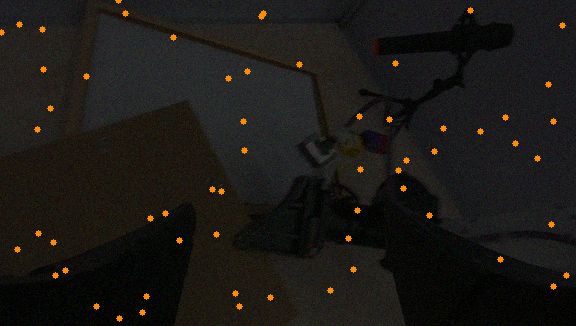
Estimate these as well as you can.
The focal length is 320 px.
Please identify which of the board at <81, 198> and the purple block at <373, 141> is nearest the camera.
board
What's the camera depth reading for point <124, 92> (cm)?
46.7
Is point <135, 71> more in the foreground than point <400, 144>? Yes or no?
Yes
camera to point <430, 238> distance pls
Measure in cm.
10.0
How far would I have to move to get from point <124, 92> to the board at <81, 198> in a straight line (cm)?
19.7
